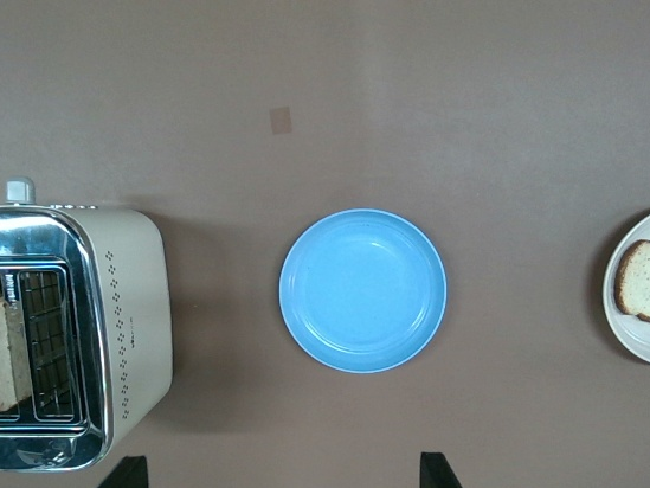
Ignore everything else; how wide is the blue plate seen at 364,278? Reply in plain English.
It measures about 19.8 cm.
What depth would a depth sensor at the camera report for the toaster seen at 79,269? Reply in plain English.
Approximately 39.7 cm.
